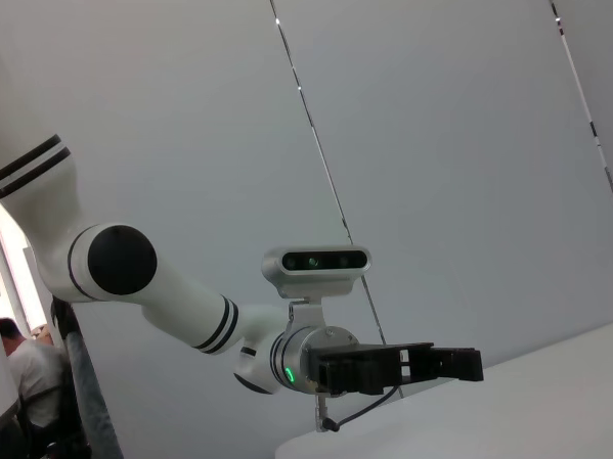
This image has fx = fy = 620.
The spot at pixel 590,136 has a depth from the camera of 92.4 cm.
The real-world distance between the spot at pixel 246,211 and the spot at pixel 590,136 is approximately 52.6 cm.
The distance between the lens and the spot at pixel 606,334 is 89.4 cm.
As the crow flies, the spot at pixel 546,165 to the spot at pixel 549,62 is 15.1 cm.
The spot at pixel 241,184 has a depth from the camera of 90.9 cm.
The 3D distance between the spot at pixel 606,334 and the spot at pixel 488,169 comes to 29.2 cm.
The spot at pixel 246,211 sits 91.0 cm from the camera.
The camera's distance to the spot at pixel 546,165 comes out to 92.6 cm.
